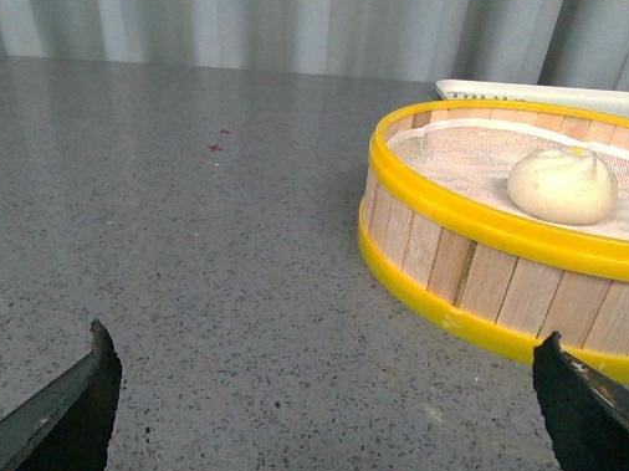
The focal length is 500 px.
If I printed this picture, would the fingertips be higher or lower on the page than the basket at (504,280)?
Lower.
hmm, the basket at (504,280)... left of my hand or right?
Right.
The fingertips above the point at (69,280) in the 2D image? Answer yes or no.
No.
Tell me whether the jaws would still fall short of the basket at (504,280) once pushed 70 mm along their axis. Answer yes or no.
Yes.
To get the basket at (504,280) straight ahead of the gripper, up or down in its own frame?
Down.
